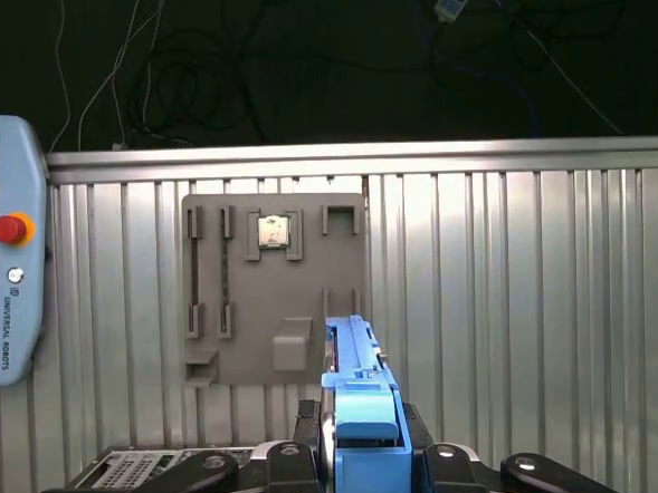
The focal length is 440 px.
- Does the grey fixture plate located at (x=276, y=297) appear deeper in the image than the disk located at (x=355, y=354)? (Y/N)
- Y.
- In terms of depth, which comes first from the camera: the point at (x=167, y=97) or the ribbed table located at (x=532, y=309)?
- Looks like the ribbed table located at (x=532, y=309).
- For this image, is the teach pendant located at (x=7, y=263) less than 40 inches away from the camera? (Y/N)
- Y.
